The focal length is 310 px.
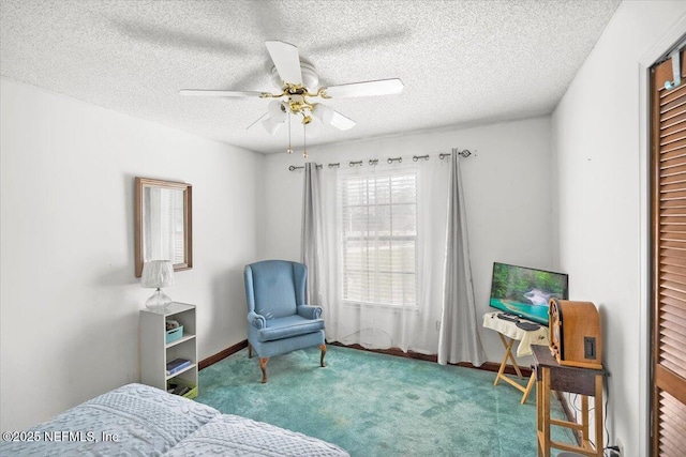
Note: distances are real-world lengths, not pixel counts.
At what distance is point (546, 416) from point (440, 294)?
5.38 feet

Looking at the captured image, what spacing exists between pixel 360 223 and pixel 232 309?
1887mm

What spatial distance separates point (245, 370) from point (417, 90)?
10.1 feet

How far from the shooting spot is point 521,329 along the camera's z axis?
246cm

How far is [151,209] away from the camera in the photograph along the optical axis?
2852mm

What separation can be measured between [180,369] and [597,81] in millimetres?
3614

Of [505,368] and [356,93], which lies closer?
[356,93]

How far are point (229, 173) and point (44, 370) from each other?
2407 mm

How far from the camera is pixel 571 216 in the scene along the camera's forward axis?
2299 mm

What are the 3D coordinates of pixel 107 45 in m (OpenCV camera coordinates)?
(-1.26, -0.98, 1.67)

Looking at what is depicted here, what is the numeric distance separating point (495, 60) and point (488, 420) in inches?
98.7

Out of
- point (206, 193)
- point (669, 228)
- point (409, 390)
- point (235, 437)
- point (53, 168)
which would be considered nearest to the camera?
point (669, 228)

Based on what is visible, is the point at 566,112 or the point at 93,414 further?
the point at 566,112

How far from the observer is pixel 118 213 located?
2619 mm

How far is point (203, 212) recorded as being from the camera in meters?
3.41

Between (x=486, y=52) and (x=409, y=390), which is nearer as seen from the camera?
(x=486, y=52)

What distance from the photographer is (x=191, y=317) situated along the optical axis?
9.39 ft

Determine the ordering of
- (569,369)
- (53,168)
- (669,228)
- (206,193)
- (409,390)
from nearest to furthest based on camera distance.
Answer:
1. (669,228)
2. (569,369)
3. (53,168)
4. (409,390)
5. (206,193)

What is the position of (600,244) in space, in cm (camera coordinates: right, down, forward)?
(143, 9, 172)

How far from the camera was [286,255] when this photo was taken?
4129 millimetres

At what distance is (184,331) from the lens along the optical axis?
291cm

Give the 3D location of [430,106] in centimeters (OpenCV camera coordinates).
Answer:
(75, -104, 265)

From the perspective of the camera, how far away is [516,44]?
1724mm
